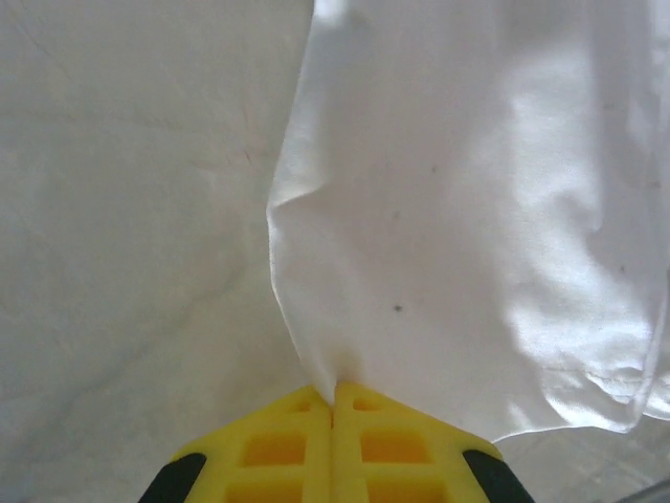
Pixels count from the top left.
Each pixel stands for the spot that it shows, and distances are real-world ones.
distance from pixel x=131, y=245 to pixel x=254, y=131 is roughly 34mm
From the viewpoint of this photo, pixel x=318, y=53 is 88mm away.
The vector from pixel x=369, y=82 to pixel x=318, y=53 has a length of 13mm.
Measured point to point, pixel x=391, y=184 and pixel x=651, y=48 are 102mm apart.
The distance between the lens and pixel x=651, y=48 is 128mm.
The z-distance from the camera to pixel x=254, y=131 is 86mm.
Of pixel x=391, y=184 and pixel x=131, y=245, the one farther from the camera is pixel x=391, y=184.
